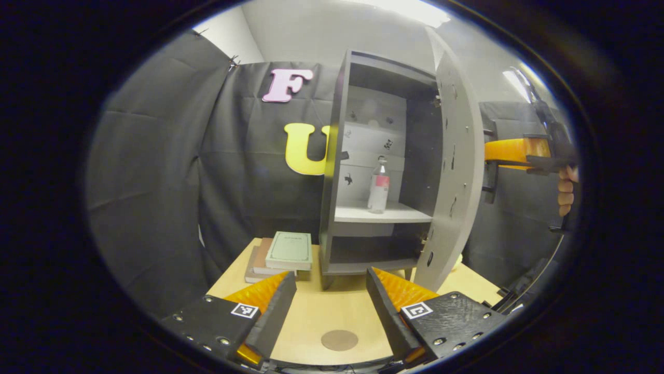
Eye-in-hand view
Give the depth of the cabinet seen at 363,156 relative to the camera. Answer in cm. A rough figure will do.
74cm
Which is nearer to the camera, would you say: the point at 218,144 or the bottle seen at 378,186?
The bottle seen at 378,186
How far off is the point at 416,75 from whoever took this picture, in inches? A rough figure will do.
18in
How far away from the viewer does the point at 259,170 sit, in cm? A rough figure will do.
84cm
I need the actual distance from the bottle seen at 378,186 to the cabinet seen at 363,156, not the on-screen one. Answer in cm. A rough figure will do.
26cm
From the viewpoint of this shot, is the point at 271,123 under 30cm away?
No
